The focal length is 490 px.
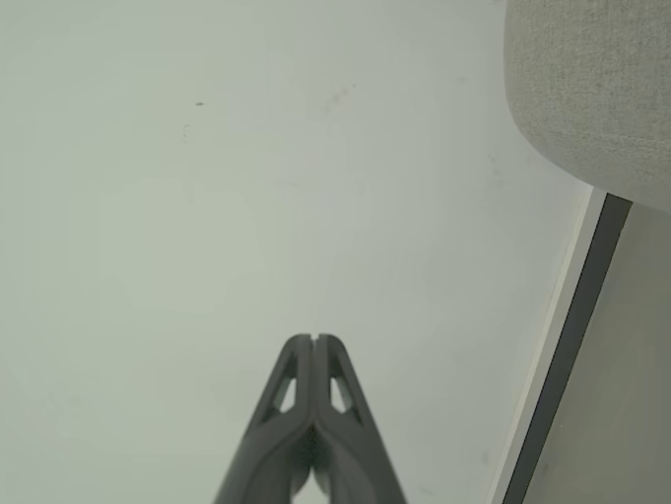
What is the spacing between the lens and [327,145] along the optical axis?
0.63 metres

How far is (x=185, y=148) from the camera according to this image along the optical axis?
618 millimetres

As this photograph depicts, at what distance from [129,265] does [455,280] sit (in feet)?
1.51

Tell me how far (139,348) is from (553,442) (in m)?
0.70

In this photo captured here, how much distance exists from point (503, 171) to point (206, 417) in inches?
22.48

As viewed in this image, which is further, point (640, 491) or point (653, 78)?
point (640, 491)

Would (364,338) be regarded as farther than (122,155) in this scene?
Yes

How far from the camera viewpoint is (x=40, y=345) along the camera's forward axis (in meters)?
0.67

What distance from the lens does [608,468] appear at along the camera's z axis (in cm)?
67.1

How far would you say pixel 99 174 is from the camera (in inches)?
24.26

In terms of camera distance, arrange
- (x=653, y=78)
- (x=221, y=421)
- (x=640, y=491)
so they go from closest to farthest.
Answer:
(x=653, y=78) < (x=640, y=491) < (x=221, y=421)

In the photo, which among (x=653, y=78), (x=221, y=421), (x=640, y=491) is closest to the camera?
(x=653, y=78)

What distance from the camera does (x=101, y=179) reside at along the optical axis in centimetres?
61.8

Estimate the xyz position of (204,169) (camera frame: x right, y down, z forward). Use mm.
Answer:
(-170, -105, 627)

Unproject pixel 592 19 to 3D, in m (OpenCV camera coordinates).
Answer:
(0.131, -0.119, 0.262)

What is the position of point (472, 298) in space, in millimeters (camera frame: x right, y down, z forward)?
(200, 69, 712)

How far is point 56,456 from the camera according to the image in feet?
2.38

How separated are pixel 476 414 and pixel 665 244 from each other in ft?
1.21

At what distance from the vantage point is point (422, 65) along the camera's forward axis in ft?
2.03

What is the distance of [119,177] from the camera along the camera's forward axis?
0.62 m

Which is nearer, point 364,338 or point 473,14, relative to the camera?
point 473,14

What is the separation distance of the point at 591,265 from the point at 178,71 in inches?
24.24

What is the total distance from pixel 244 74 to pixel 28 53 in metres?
0.25
